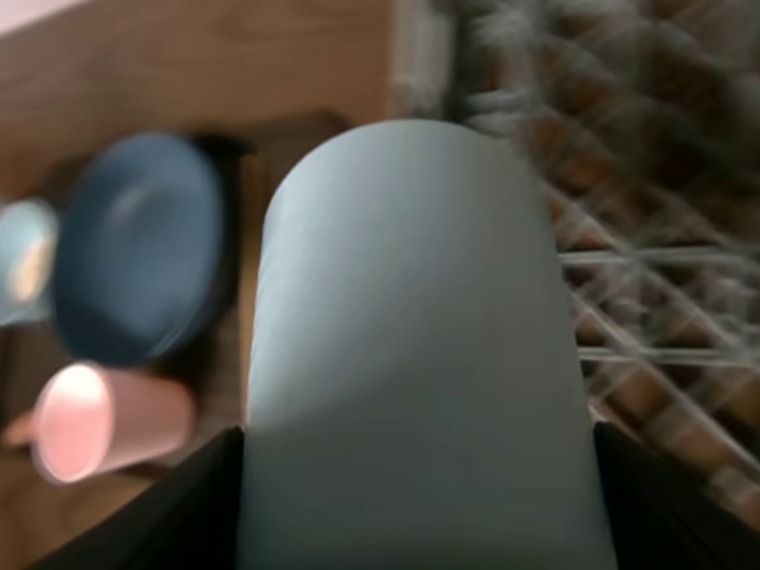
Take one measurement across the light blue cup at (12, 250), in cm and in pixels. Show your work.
True span ≈ 12.2 cm
Opposite edges: (5, 326), (17, 203)
Apparent span = sqrt((17 - 5)^2 + (326 - 203)^2) = 124 px
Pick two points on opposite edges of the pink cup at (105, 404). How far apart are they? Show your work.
True span ≈ 7.5 cm
Opposite edges: (93, 364), (124, 466)
Apparent span = sqrt((124 - 93)^2 + (466 - 364)^2) = 107 px
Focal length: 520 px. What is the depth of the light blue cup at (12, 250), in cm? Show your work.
Depth = focal length * true span / apparent span = 520 * 12.2 / 124 = 51.2 cm
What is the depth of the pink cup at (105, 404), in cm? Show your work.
Depth = focal length * true span / apparent span = 520 * 7.5 / 107 = 36.4 cm
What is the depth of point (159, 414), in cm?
38.4
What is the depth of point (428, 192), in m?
0.10
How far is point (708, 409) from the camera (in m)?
0.27
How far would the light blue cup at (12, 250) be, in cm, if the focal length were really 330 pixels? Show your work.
Depth = focal length * true span / apparent span = 330 * 12.2 / 124 = 32.5 cm
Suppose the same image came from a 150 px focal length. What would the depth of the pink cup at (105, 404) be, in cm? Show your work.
Depth = focal length * true span / apparent span = 150 * 7.5 / 107 = 10.5 cm
